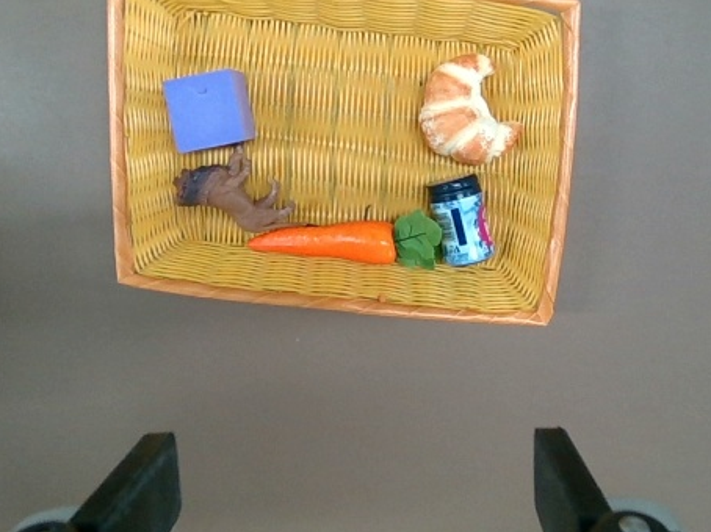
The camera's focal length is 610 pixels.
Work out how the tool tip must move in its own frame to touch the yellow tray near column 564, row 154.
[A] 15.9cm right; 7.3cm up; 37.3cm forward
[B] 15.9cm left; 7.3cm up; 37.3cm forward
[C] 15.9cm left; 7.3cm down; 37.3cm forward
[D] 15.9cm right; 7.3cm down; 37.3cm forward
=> A
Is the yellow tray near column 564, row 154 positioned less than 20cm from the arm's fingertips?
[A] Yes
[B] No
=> B
